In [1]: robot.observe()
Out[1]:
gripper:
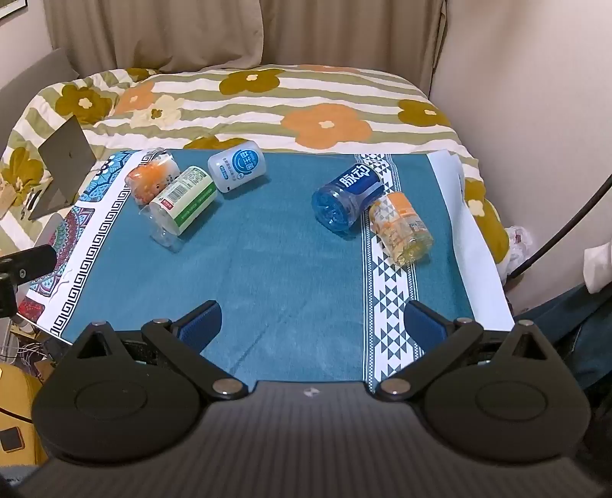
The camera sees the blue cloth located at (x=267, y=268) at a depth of 33.8 centimetres.
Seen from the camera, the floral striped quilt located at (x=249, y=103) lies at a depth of 91.5 centimetres.
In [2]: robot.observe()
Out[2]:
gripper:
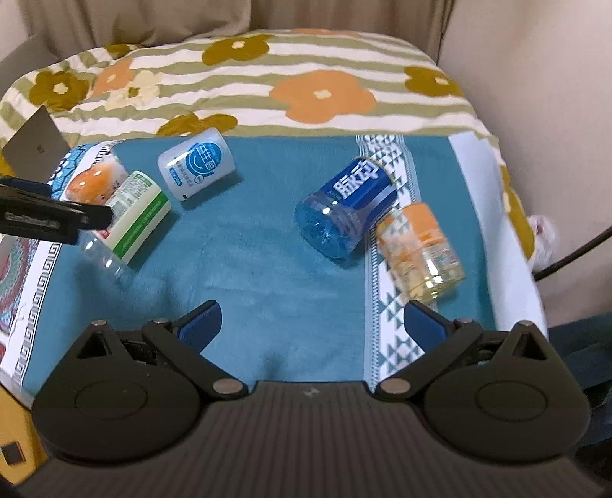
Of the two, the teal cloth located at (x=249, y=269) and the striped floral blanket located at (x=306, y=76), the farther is the striped floral blanket.
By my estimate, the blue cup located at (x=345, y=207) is 22.7 centimetres from the camera.
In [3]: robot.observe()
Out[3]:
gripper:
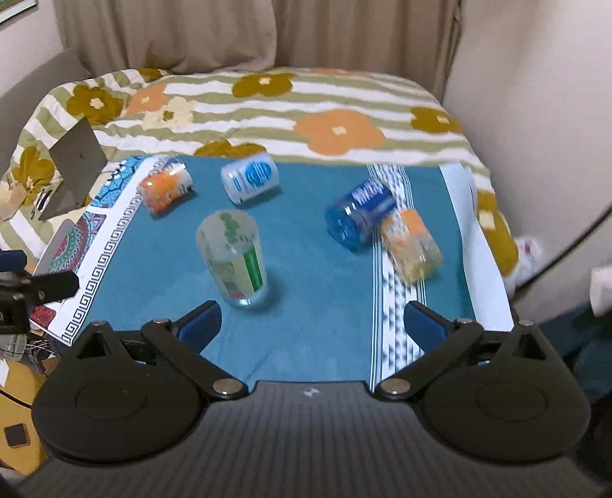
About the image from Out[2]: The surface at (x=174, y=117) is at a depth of 67.4 centimetres.
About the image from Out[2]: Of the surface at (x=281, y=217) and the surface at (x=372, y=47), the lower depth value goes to the surface at (x=281, y=217).
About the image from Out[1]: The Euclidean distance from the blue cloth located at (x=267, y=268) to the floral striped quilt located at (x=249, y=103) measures 79.0 centimetres.
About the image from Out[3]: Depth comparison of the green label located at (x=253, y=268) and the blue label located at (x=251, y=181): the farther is the blue label.
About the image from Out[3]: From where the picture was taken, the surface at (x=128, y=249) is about 36.3 centimetres away.
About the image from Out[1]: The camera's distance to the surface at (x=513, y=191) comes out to 73.1 centimetres.
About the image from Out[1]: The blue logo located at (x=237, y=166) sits 37.7 centimetres from the camera.
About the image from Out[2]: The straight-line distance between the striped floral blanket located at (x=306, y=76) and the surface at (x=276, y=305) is 72.0 centimetres.
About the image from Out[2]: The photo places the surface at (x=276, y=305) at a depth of 24.4 centimetres.
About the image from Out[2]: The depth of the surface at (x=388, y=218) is 23.7 centimetres.
